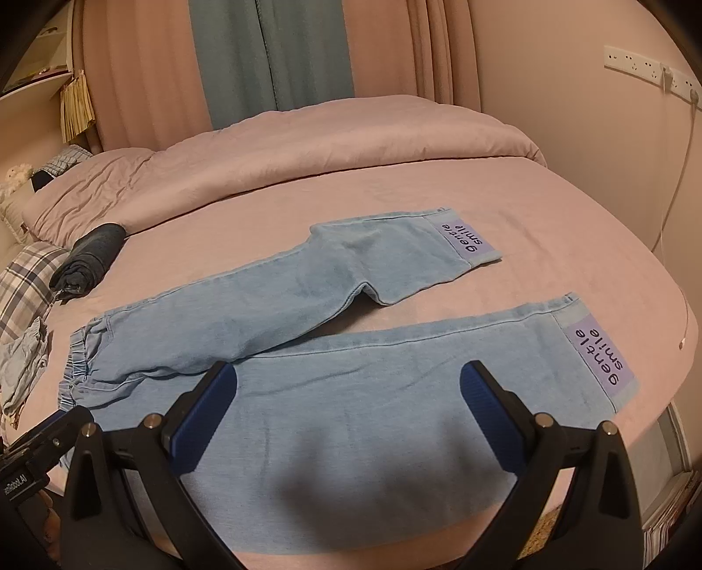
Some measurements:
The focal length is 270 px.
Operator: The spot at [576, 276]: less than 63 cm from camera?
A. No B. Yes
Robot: B.
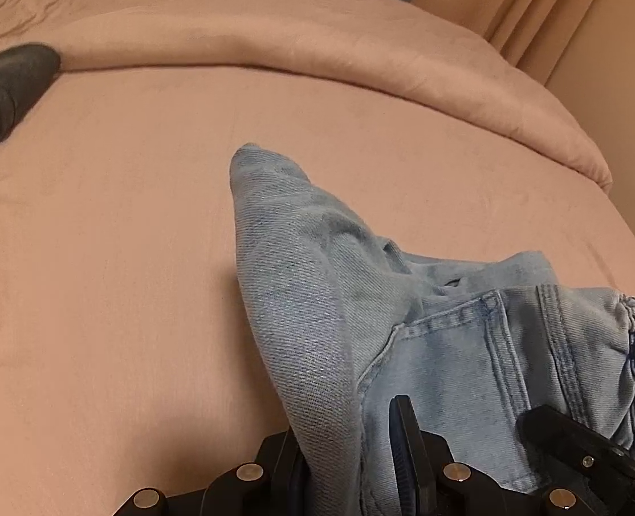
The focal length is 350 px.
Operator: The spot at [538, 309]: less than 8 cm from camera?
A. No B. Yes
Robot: A.
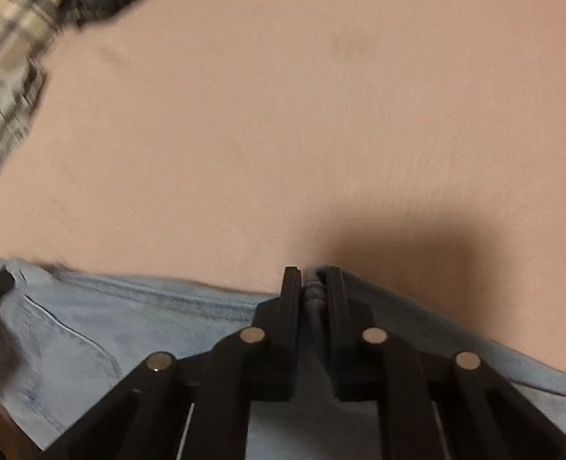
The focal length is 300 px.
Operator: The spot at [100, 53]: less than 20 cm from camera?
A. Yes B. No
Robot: B.
